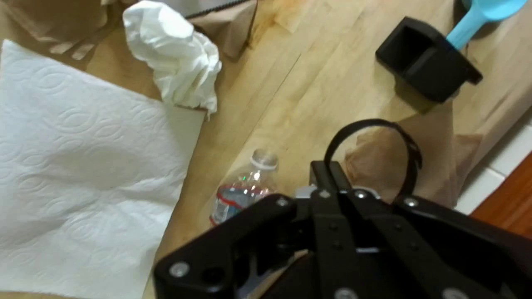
What's the biggest dimension of the black box?
0.089 m.
Could you estimate how far the black box is from the camera?
0.289 m.
